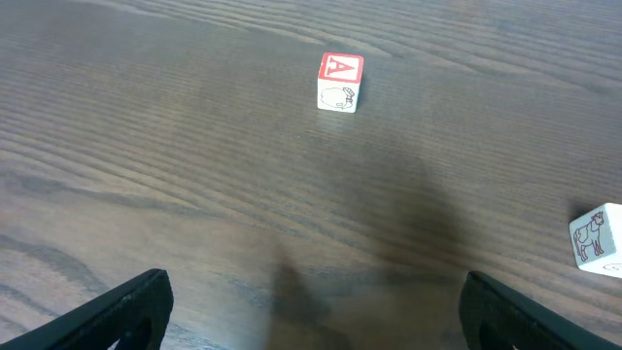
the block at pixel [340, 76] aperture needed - 3 centimetres
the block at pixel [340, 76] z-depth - 22 centimetres
